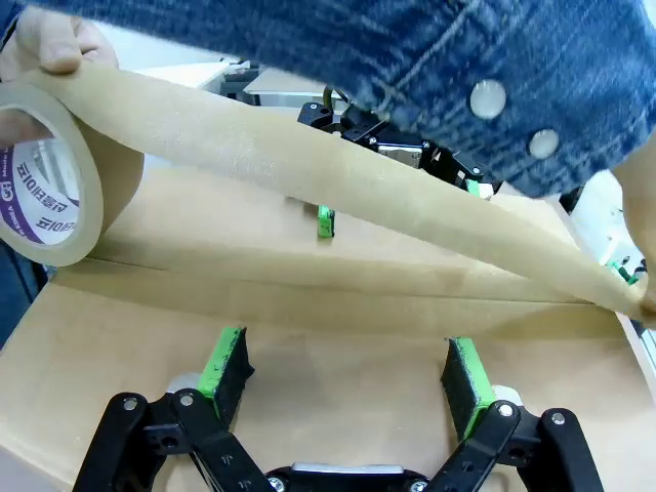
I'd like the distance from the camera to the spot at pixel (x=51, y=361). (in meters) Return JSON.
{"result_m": 0.137}
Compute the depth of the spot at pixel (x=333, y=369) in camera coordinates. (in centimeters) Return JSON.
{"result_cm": 14.9}
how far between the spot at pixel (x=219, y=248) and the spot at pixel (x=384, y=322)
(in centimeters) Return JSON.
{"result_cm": 10.1}
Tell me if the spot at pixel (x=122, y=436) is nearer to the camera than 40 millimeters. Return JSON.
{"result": false}
